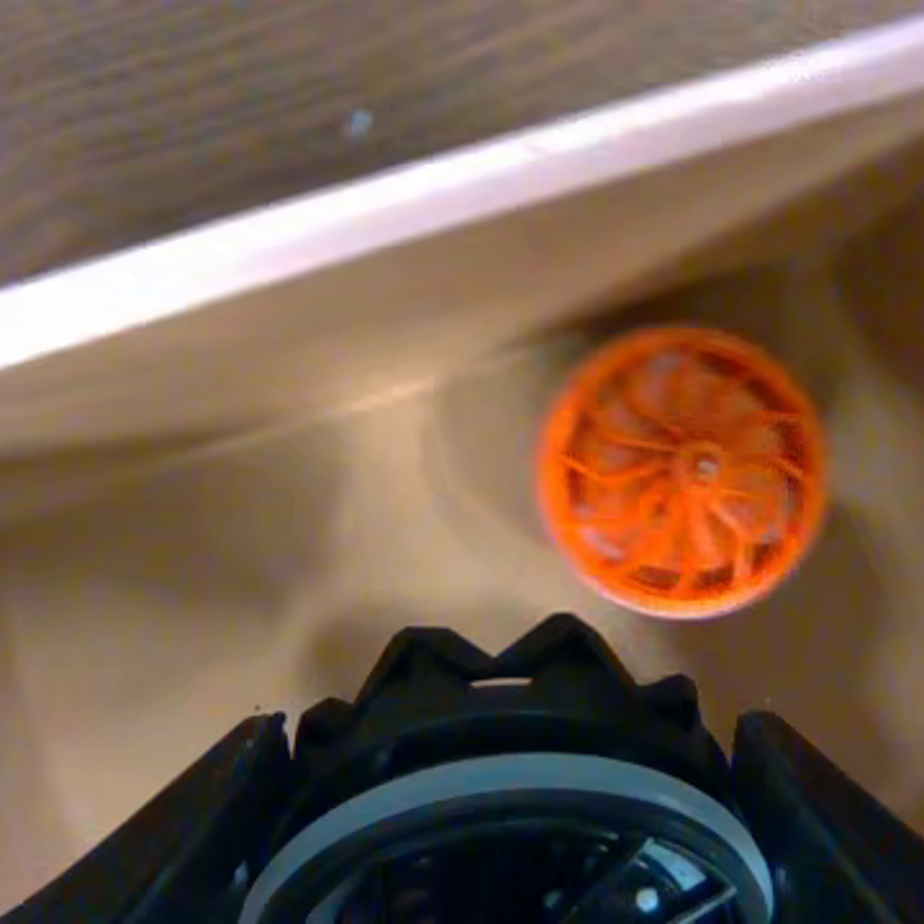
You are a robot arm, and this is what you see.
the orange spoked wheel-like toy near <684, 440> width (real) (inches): 2.0
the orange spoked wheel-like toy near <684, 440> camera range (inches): 5.8
